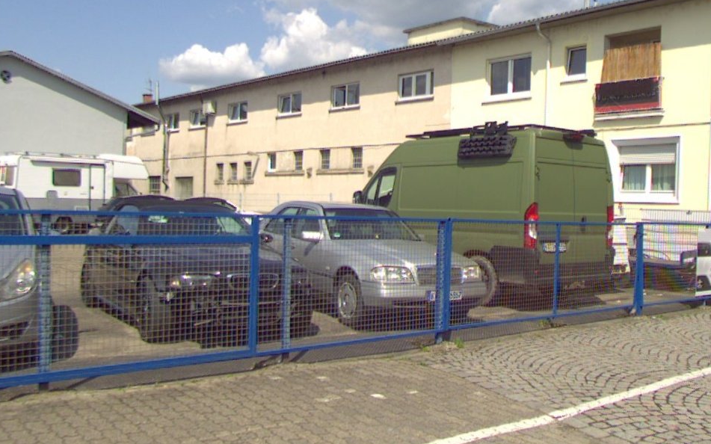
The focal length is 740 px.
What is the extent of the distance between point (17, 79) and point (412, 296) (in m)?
28.9

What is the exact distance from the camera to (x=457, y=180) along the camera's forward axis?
442 inches

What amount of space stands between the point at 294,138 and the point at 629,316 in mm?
25506

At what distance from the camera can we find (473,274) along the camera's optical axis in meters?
8.85

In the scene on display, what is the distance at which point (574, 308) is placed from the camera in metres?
10.6

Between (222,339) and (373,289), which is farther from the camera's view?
(373,289)

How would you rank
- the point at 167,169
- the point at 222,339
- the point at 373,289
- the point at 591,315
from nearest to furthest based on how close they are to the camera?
the point at 222,339 → the point at 373,289 → the point at 591,315 → the point at 167,169

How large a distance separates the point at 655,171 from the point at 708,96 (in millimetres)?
2452

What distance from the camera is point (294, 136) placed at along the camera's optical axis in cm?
3418

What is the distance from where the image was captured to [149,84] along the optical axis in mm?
58040

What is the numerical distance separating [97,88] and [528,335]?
1170 inches

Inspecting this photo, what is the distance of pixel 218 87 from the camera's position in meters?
38.4

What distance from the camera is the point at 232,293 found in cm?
720

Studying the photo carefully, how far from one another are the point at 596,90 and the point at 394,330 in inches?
662

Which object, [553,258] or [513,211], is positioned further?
[513,211]

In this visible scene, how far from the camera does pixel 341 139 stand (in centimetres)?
3152

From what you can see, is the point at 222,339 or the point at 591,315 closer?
the point at 222,339

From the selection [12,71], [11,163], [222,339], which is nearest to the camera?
[222,339]

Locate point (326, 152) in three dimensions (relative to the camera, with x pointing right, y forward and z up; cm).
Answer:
(-126, 3249, 291)

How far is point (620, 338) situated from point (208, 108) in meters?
33.9

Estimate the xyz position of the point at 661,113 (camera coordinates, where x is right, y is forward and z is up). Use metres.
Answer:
(8.50, 20.48, 2.89)

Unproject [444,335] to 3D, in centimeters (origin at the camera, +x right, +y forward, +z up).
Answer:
(97, 807, -119)

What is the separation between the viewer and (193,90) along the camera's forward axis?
132 ft
